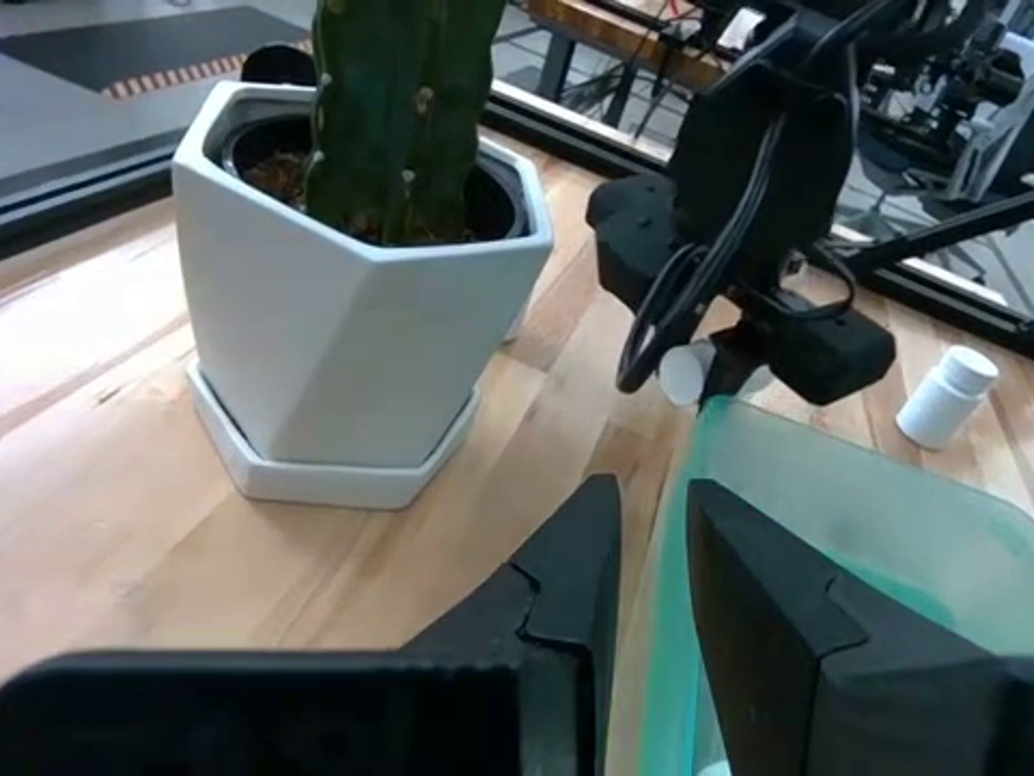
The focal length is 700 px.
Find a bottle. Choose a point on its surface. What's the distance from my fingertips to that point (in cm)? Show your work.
Where the fingertips would meet: pixel (662, 516), depth ~ 11.0 cm
Bottle: pixel (953, 389), depth ~ 48.1 cm
Forward = object depth - fingertip depth = 48.1 - 11.0 = 37.1 cm
Right of the fingertips ~ 23.6 cm
Down from the fingertips ~ -2.3 cm
Straight-line distance = sqrt(forward**2 + right**2 + down**2) = sqrt(37.1**2 + 23.6**2 + (-2.3)**2) = 44.0 cm
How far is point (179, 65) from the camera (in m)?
2.879
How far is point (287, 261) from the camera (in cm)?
22.5
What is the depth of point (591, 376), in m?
0.451
